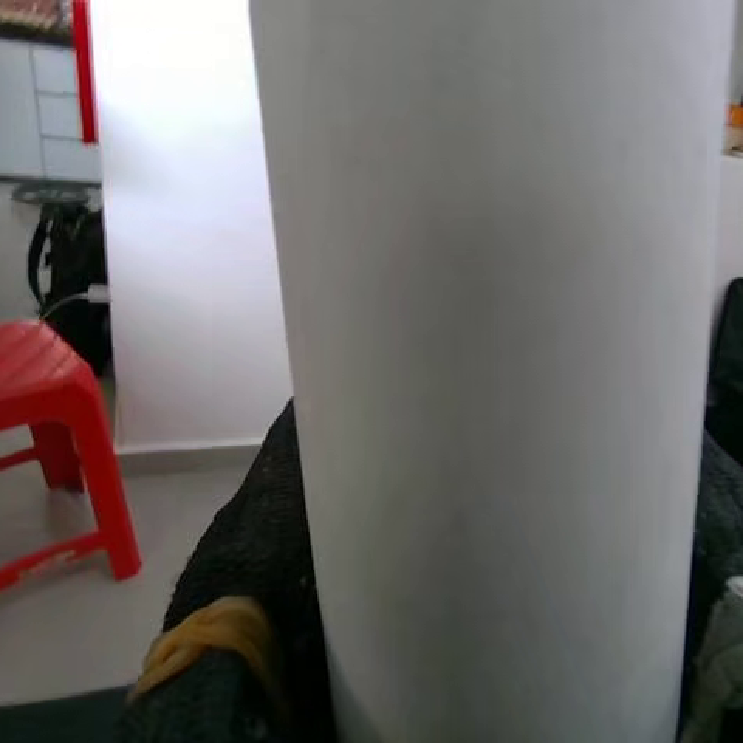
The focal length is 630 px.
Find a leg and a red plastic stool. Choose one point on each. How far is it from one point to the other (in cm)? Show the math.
Leg: pixel (496, 372), depth ≈ 5.6 cm
Red plastic stool: pixel (8, 370), depth ≈ 87.4 cm
Difference across the image ≈ 57.3 cm
Depth difference = 87.4 − 5.6 = 81.8 cm
Distance = √(difference across the image² + depth difference²) = √(57.3² + 81.8²) = 99.9 cm
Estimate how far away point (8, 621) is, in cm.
97.5
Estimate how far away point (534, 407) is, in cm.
5.6
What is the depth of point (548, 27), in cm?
4.9
